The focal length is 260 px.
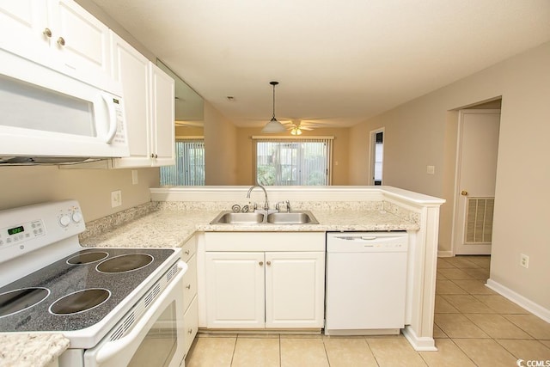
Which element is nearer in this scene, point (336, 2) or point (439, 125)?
point (336, 2)

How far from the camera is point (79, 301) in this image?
0.89 metres

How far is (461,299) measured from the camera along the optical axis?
2506 millimetres

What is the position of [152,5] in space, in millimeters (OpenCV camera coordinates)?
(-785, -1141, 1687)

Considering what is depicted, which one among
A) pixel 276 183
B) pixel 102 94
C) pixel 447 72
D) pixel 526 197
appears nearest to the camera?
pixel 102 94

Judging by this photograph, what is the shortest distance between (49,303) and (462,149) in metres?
4.19

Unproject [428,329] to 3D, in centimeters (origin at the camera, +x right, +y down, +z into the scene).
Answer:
(107, 102, 184)

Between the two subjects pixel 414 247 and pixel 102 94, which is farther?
pixel 414 247

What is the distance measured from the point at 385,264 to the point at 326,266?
1.33 feet

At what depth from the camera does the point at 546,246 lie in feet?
7.23

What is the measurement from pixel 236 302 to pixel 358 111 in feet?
14.7

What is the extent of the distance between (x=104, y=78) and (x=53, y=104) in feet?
0.98

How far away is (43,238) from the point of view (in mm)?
1125

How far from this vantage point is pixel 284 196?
7.88 feet

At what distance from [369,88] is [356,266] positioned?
2.66 metres

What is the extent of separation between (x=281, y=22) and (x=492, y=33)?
166 centimetres

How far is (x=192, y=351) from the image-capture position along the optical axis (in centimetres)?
180

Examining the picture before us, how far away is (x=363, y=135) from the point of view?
663cm

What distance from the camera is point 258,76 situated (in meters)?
3.07

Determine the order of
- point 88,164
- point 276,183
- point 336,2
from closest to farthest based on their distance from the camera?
1. point 88,164
2. point 336,2
3. point 276,183

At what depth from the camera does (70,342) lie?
2.35ft

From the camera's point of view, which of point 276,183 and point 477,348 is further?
point 276,183

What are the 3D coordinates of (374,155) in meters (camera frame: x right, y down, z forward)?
(2.35, -0.67, 6.23)
